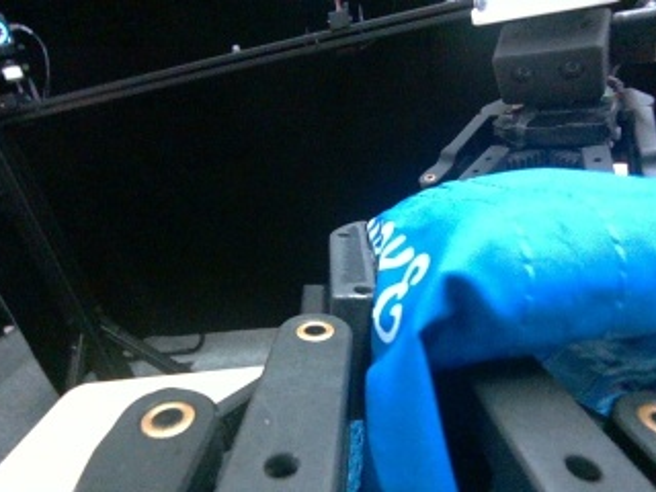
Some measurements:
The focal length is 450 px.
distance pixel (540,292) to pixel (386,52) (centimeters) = 116.0
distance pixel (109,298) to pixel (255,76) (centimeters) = 97.9
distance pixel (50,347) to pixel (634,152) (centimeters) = 162.0
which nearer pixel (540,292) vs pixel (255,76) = pixel (540,292)
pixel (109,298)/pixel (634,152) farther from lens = pixel (109,298)
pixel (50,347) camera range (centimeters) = 140.2
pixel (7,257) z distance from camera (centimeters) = 125.8
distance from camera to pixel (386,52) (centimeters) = 110.8
